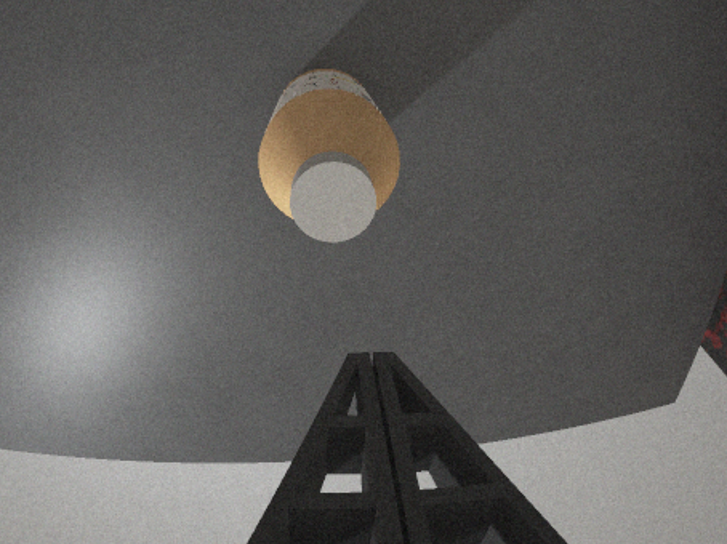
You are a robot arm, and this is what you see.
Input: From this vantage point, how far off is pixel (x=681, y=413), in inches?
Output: Around 63.9 in.
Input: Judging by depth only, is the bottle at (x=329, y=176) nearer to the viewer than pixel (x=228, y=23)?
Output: Yep.
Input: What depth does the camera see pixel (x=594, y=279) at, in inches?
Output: Around 14.9 in.
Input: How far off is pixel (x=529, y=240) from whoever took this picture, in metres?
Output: Around 0.354 m.
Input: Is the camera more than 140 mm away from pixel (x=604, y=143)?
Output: Yep.
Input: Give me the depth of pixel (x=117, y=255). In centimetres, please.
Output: Around 32.9 cm.
